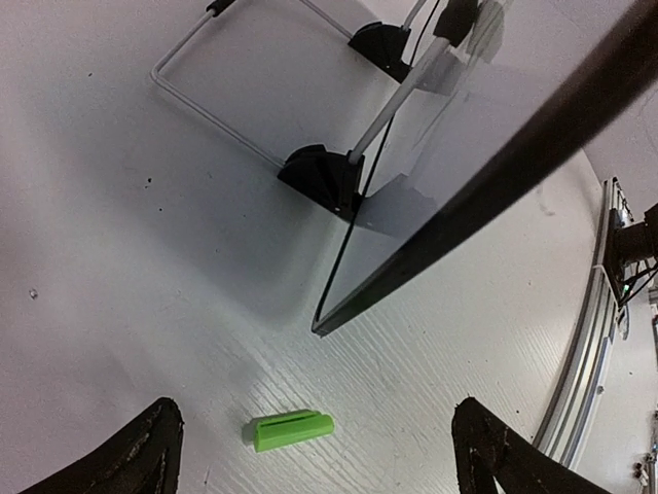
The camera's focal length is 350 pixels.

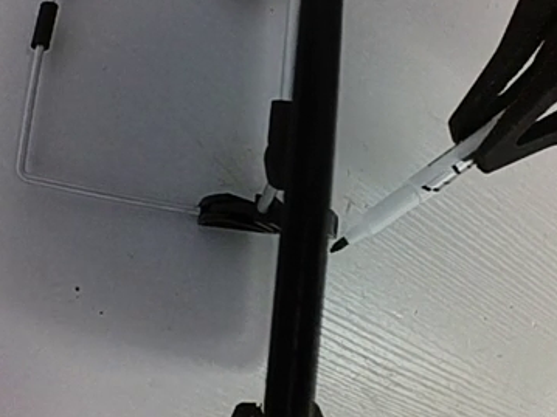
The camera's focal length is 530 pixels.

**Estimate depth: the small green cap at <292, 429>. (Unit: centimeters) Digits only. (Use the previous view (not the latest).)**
15.4

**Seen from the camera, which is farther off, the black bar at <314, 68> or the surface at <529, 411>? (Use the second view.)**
surface at <529, 411>

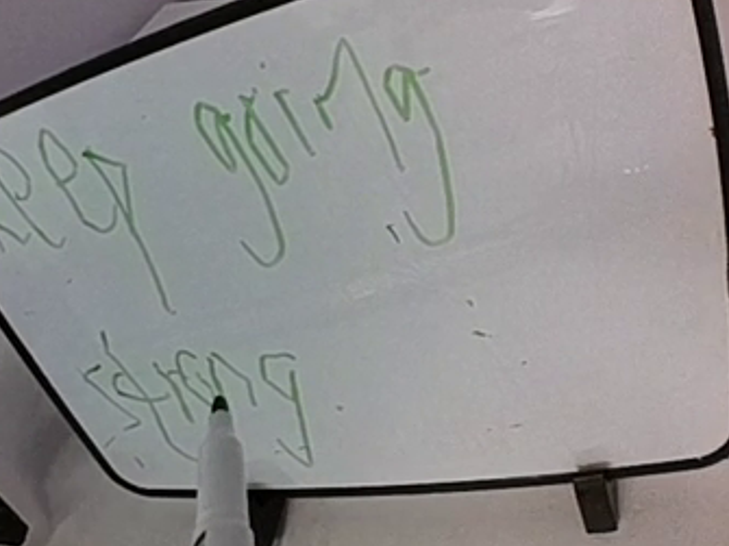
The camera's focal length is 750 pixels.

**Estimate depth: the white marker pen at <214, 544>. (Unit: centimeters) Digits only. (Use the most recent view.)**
10.7

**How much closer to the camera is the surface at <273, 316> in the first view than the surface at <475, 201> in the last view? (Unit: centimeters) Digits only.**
4.7

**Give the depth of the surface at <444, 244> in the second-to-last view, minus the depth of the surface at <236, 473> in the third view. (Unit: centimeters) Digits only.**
19.0

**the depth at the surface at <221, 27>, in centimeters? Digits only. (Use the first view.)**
21.2

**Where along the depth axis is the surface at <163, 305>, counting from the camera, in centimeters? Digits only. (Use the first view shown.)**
15.2

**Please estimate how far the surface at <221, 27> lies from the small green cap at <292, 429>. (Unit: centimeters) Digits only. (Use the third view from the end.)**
25.7

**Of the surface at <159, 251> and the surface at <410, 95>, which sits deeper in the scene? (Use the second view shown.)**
surface at <410, 95>

